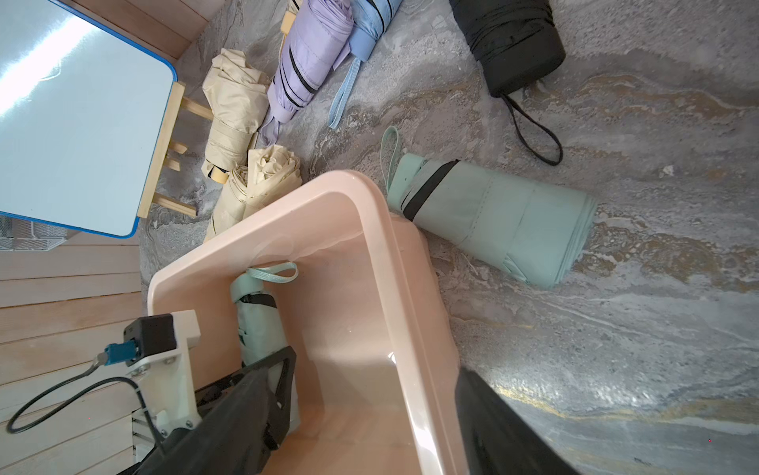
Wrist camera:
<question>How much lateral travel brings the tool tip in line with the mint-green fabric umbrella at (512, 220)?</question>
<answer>Right: 10.9 centimetres</answer>
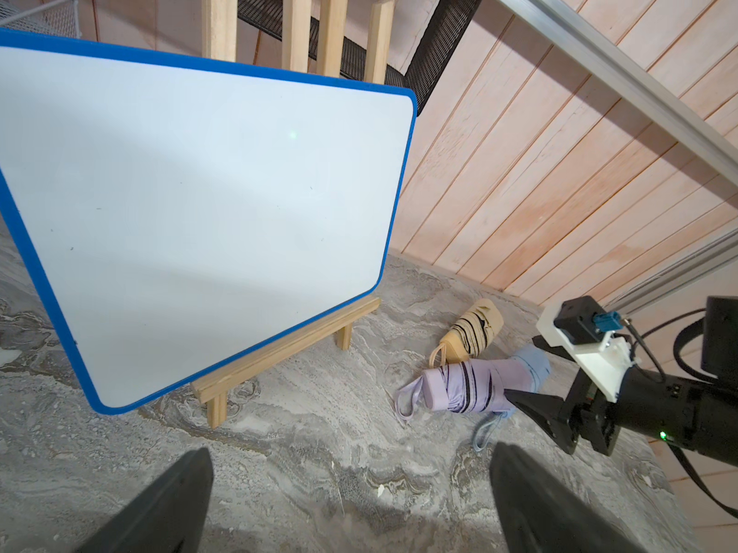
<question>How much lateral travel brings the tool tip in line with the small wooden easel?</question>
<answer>Left: 11.2 centimetres</answer>
